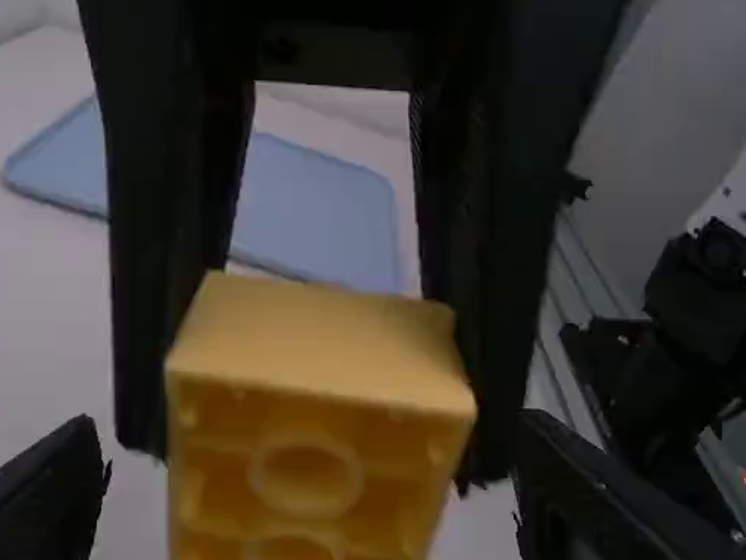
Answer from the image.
my fingertips and the block, less than 5.5 cm apart?
a) No b) Yes

b) Yes

